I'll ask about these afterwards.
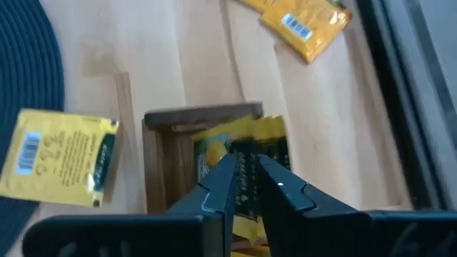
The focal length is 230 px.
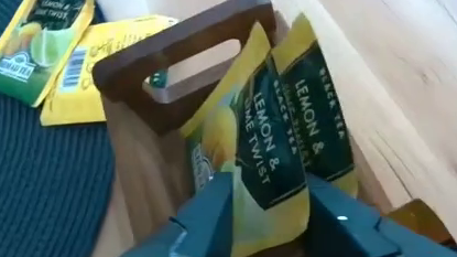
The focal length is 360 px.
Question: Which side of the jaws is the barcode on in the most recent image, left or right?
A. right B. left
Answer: B.

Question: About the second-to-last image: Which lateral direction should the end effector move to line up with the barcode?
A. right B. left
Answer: A.

